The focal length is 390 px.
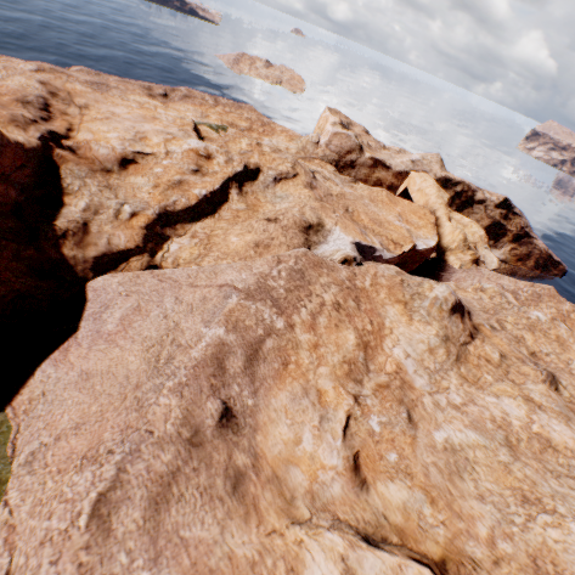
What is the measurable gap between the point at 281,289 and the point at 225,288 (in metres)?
3.35

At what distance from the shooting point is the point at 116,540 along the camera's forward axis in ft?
40.9

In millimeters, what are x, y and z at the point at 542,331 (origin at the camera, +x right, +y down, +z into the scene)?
(22860, 3864, 33339)

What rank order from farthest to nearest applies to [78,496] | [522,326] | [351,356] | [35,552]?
[522,326]
[351,356]
[78,496]
[35,552]

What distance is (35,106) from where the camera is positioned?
31004 mm

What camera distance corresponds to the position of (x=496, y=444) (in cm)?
2046

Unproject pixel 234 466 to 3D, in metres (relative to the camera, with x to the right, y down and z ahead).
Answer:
(-1.98, 6.81, 15.49)

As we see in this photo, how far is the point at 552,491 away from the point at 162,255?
2645cm

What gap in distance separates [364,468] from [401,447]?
289cm

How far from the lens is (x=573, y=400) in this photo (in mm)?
25625

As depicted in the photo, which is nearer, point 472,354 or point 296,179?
point 472,354

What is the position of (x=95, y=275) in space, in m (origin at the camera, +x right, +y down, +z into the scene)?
(-11.62, -0.82, 24.72)

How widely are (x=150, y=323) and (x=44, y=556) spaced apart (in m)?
11.0

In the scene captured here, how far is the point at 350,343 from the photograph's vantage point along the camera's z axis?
23.3 metres

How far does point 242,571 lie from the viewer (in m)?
12.6

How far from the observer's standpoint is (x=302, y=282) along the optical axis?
980 inches

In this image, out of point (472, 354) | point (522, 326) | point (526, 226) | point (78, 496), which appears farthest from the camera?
point (526, 226)

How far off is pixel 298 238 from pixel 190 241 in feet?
26.9

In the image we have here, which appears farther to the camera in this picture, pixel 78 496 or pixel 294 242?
pixel 294 242

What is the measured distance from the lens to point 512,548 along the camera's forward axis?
15705 millimetres

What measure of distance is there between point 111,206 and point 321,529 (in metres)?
23.9

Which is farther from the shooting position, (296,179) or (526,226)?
(526,226)

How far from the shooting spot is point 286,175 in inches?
1581
